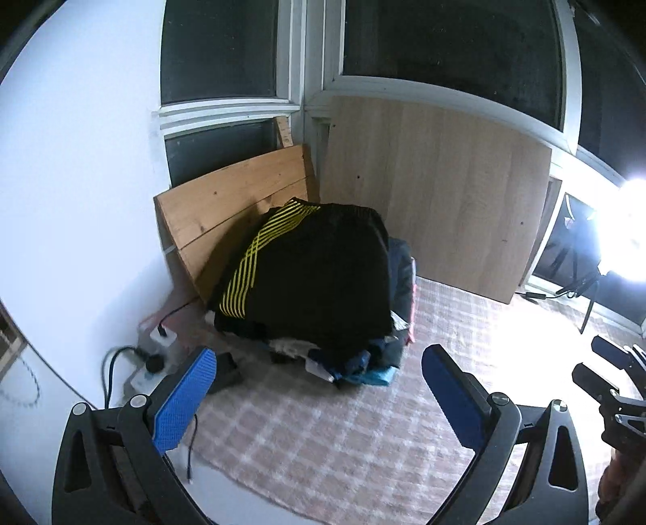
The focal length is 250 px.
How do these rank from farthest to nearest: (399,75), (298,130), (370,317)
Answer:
1. (298,130)
2. (399,75)
3. (370,317)

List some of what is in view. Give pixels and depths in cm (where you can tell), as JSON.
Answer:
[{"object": "bright lamp", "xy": [622, 230]}, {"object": "checked rug", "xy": [343, 436], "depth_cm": 28.0}]

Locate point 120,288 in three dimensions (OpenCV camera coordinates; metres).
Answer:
(-0.277, 0.022, 0.266)

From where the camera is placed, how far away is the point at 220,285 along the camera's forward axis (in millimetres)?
333

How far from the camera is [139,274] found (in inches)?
11.54

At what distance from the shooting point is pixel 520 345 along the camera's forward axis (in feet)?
1.261

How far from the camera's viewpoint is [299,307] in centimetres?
27.7

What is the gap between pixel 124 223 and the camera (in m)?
0.253

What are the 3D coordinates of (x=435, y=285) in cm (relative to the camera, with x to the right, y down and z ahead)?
(27.2, 3.1, 53.9)

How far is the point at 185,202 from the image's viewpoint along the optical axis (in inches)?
12.95

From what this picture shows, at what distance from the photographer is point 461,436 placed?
6.2 centimetres

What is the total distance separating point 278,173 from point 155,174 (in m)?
0.284

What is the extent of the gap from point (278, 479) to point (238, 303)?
23.3 centimetres

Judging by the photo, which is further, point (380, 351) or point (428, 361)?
point (380, 351)

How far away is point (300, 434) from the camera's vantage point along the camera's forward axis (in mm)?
281

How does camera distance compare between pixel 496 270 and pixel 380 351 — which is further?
pixel 496 270

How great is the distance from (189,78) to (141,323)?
1.370 feet

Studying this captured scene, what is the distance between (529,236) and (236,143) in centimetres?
67.3
